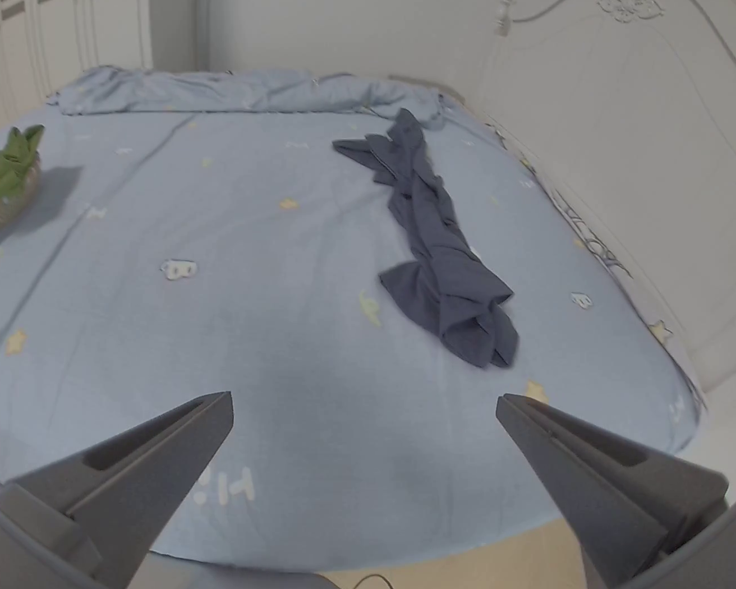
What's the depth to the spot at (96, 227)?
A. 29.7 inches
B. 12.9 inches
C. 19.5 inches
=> B
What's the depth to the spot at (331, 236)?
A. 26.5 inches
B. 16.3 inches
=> B
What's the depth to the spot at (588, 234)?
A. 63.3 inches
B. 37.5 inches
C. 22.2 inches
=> C
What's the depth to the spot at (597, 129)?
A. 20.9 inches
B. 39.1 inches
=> A
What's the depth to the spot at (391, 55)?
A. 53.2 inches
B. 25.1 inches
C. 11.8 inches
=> A
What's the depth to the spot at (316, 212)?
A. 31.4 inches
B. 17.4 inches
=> B
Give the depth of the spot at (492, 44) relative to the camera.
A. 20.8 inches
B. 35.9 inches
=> B
